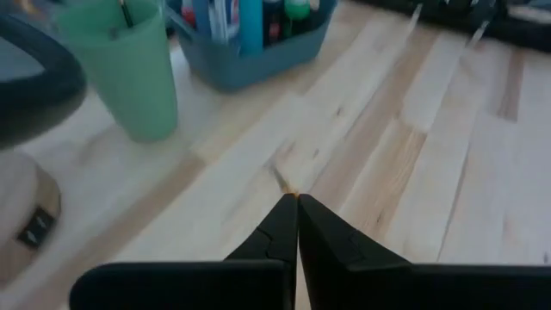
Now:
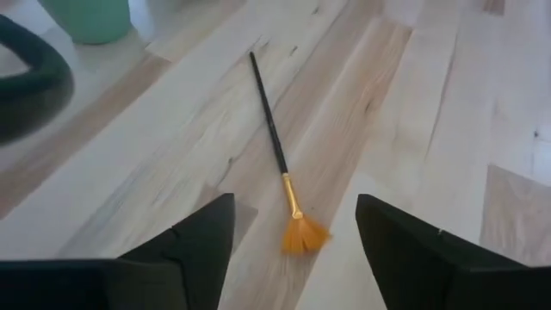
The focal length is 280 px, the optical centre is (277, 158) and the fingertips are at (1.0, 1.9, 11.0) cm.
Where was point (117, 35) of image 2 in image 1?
[165, 134]
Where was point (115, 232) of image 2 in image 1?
out of view
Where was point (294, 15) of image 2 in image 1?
[318, 116]
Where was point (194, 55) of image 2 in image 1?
[228, 157]
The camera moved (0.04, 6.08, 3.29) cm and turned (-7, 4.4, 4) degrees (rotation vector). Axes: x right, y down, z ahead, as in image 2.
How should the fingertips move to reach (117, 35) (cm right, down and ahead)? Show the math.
Same point in image 1: (165, 134)
Lens distortion: small
With the camera's turn undone = (165, 134) rotated by (7, -4.4, -4) degrees = (134, 107)
Shift in y = 107 - 35 = 72 px
Pixels from centre = 107 - 158 = -51 px
Depth = (focal length * move down - pixels from centre * move ahead) / shift = (280 * 6.08 - (-51) * 3.29) / 72 = (1702.4 - (-167.79)) / 72 = 1870.19 / 72 = 26.0 cm
Right of the camera ~ -15.1 cm
Down from the camera ~ -11.5 cm
From the fingertips = (right, down, depth) - fingertips = (-15.1, -11.5, 26.0) - (1.0, 1.9, 11.0) = (-16.1, -13.4, 15.0) cm
Between the fingers? no
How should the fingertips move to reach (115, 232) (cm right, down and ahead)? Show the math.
Same point in image 1: out of view, so can't triangulate
Estimated depth ~ 16.5 cm
Right of the camera = (x - centre x) * depth / focal length = (115 - 277) * 16.5 / 280 = -9.5 cm
Down from the camera = (y - centre y) * depth / focal length = (232 - 158) * 16.5 / 280 = 4.4 cm
From the fingertips = (right, down, depth) - fingertips = (-9.5, 4.4, 16.5) - (1.0, 1.9, 11.0) = (-10.5, 2.5, 5.5) cm
Between the fingers? no
